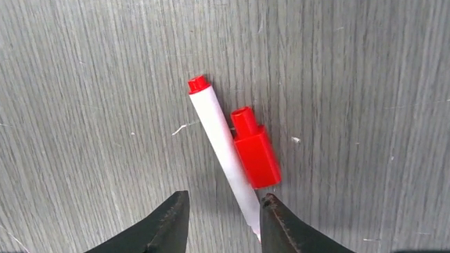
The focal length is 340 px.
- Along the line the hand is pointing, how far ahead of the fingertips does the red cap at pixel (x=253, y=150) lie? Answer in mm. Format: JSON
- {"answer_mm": 9}
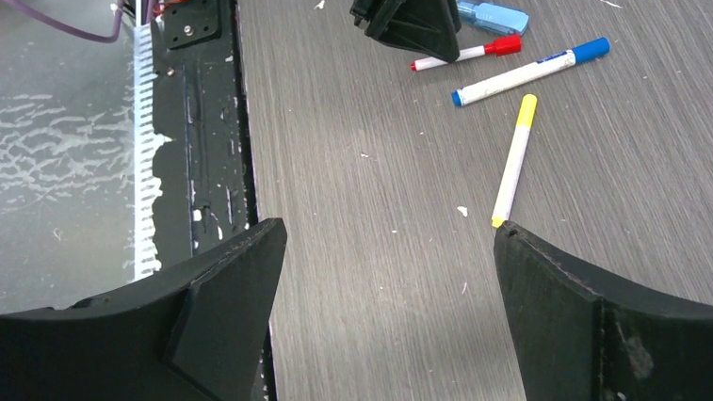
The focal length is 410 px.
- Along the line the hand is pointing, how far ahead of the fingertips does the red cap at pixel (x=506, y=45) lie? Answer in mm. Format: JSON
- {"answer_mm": 257}
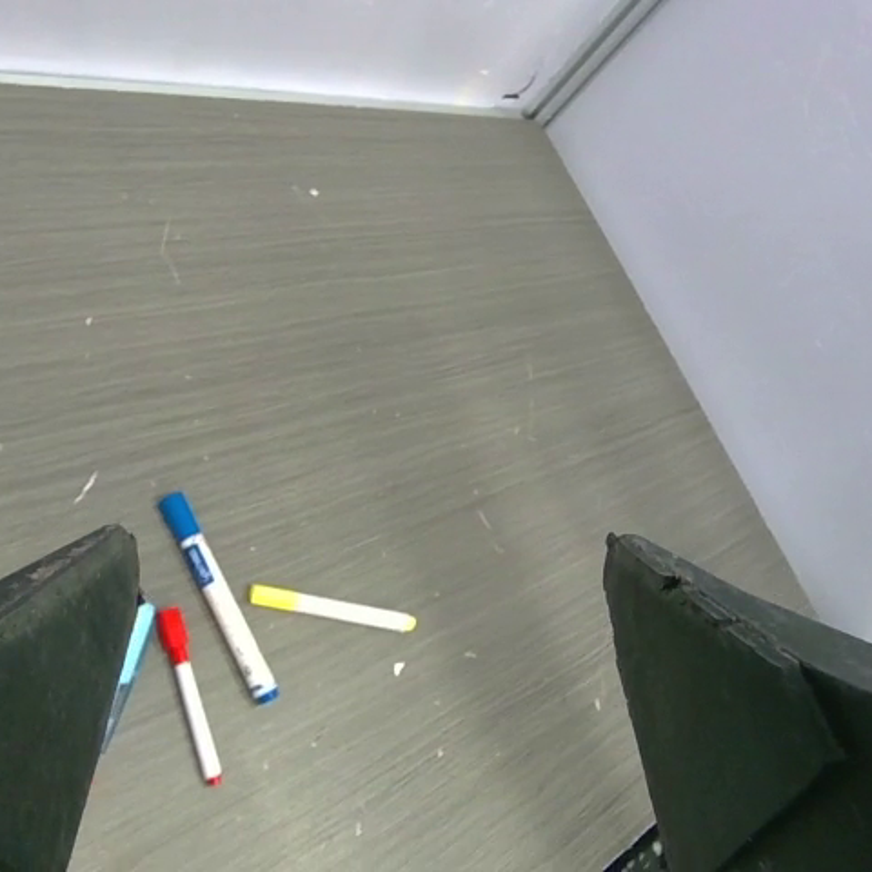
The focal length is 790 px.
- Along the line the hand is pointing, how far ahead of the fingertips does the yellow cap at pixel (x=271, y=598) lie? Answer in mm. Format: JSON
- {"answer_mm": 170}
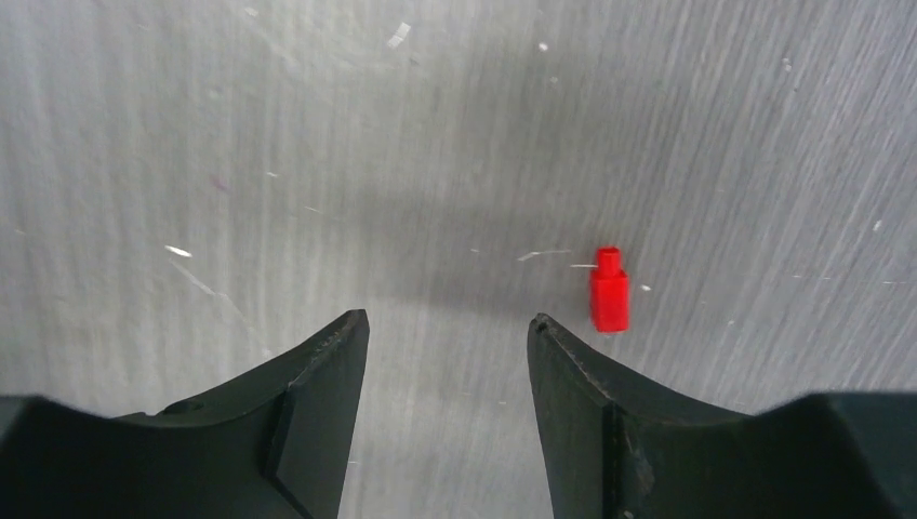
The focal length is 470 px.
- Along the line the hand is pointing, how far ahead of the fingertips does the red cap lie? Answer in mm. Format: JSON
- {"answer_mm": 31}
